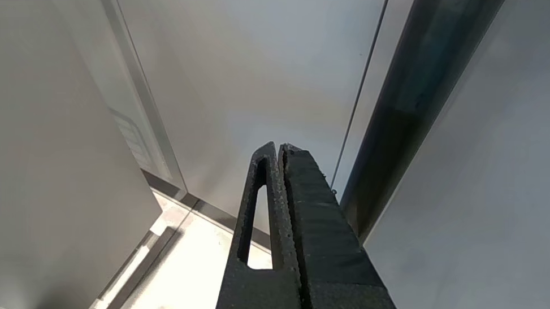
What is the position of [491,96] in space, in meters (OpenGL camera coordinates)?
(0.119, 0.032, -0.207)

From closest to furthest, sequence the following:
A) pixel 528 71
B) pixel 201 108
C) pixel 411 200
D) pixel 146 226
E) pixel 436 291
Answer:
1. pixel 528 71
2. pixel 411 200
3. pixel 436 291
4. pixel 201 108
5. pixel 146 226

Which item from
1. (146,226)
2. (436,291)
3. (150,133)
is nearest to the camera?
(436,291)

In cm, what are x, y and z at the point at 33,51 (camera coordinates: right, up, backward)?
(-26.4, 11.2, -37.5)

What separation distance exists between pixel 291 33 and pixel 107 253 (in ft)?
1.879

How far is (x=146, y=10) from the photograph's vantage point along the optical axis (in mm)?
392

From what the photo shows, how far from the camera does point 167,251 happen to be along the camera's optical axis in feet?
2.634

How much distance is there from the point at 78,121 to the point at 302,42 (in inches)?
13.04

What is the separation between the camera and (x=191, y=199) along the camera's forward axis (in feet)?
2.833

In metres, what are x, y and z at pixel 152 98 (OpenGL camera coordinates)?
(-0.182, 0.083, -0.524)

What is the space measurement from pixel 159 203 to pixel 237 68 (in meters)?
0.557

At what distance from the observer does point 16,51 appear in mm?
358

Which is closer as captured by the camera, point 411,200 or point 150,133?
point 411,200

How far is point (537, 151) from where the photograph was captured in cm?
21.2

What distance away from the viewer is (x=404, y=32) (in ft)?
0.950

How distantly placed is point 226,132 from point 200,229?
0.404 meters

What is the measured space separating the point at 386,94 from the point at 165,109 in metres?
0.328

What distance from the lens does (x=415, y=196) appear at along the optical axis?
0.983 ft

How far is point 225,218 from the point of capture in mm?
835

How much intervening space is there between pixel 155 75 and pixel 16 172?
210mm

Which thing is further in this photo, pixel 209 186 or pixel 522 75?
pixel 209 186

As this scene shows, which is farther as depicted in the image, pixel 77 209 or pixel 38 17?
pixel 77 209

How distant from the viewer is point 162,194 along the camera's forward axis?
84.3 centimetres
